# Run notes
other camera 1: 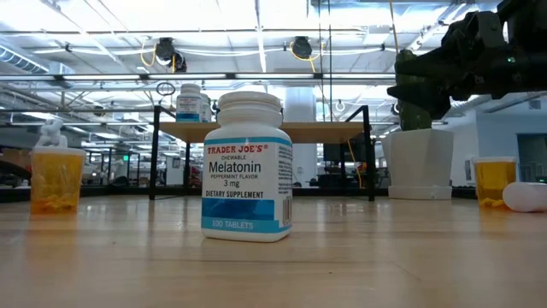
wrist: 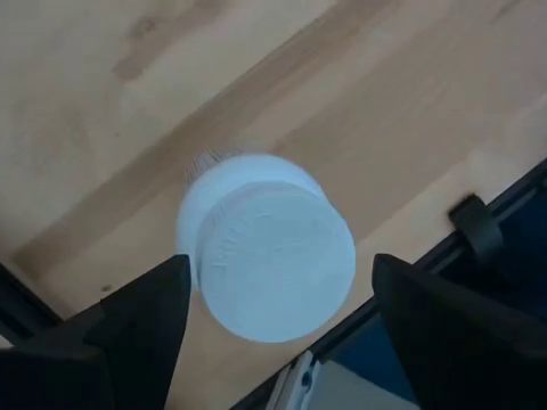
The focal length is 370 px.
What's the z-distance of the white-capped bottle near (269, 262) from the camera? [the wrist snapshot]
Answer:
About 4.3 in.
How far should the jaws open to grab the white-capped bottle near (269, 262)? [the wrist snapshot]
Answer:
About 1.8 in.
